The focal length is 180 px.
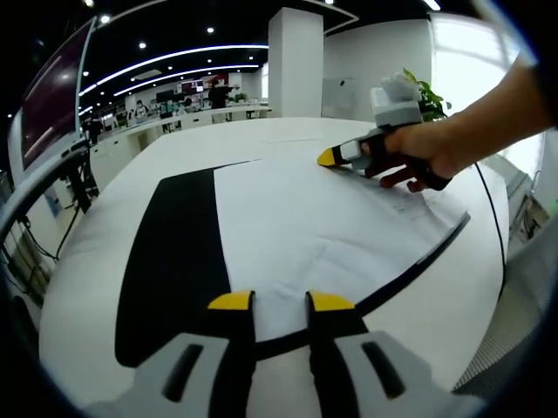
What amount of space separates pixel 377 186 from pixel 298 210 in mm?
134

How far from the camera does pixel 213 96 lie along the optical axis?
3.561 m

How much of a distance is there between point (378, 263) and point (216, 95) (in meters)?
4.684

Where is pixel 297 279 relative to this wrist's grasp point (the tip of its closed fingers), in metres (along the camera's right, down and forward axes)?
(0.009, -0.005, 0.015)

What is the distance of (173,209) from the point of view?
8.40 inches

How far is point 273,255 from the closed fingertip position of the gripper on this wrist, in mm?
42

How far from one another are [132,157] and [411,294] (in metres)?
2.759

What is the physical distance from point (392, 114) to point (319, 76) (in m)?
3.096

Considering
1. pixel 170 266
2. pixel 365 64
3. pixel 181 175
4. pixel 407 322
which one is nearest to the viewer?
pixel 407 322

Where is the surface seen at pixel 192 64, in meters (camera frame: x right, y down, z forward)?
(-3.059, -4.955, 4.292)

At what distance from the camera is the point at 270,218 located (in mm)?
194

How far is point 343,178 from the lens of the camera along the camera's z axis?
0.876 ft

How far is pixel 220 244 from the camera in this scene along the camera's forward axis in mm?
165

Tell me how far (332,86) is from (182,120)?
9.122 ft

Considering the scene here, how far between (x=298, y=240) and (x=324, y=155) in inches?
6.88

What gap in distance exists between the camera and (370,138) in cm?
20.1

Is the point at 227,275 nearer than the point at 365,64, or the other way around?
the point at 227,275

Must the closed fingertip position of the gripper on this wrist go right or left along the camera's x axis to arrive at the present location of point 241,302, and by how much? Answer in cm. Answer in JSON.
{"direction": "left", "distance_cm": 2.7}

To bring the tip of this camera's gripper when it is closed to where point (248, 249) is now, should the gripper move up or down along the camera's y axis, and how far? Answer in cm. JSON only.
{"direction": "up", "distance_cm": 2.2}

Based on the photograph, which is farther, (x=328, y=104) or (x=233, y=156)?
(x=328, y=104)

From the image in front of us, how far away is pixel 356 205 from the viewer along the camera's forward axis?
205 millimetres

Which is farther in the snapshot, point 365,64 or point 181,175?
point 365,64

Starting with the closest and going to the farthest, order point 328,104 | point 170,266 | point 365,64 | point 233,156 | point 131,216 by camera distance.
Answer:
point 170,266 → point 131,216 → point 233,156 → point 365,64 → point 328,104

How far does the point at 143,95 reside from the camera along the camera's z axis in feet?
14.546

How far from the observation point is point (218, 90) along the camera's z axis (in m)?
3.515

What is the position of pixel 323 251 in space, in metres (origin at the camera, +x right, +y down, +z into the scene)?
(0.036, 0.037, 0.152)

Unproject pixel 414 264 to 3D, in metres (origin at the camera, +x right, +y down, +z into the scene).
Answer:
(0.123, 0.051, 0.130)
